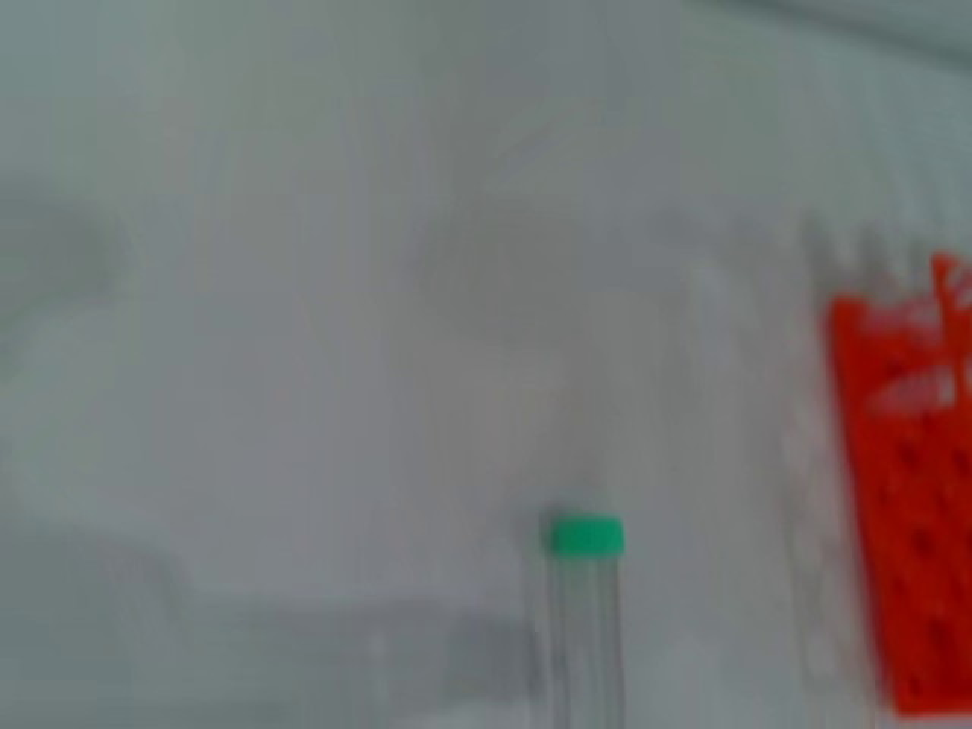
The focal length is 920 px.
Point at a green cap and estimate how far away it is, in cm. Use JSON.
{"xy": [579, 535], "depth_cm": 28.5}
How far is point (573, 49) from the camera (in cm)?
37.1
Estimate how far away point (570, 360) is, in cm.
32.2
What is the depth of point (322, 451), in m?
0.26
